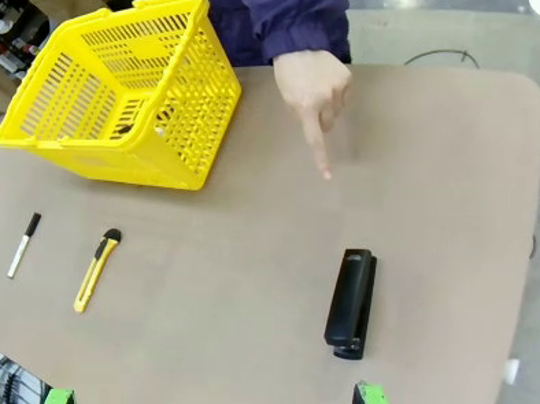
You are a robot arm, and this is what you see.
If you were moving the black stapler instead, would you move it left or right, as the camera sees it, to put it dead centre?
1. right
2. left
2

If the black stapler were pushed a little toward the left edge of the frame, would it get farther from the centre?
1. yes
2. no
2

Sliding the basket at (128, 97) straight sideways out of the frame, which way is the longer trip, left or right?
1. left
2. right
2

